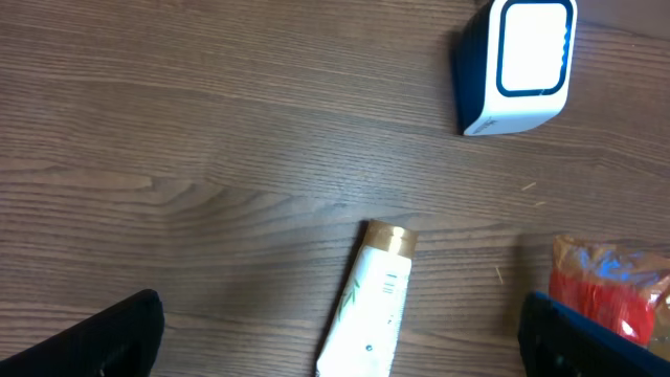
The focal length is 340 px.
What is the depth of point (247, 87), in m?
0.343
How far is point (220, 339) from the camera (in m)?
0.318
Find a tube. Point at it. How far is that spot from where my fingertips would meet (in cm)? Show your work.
Where the fingertips would meet: at (333, 310), depth: about 9.5 cm
Tube: at (361, 340), depth: about 30.0 cm
Forward = object depth - fingertip depth = 30.0 - 9.5 = 20.5 cm
Right of the fingertips: about 2.3 cm
Down from the fingertips: about 10.0 cm
Distance = sqrt(forward^2 + right^2 + down^2) = sqrt(20.5^2 + 2.3^2 + 10.0^2) = 22.9 cm
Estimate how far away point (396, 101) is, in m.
0.366
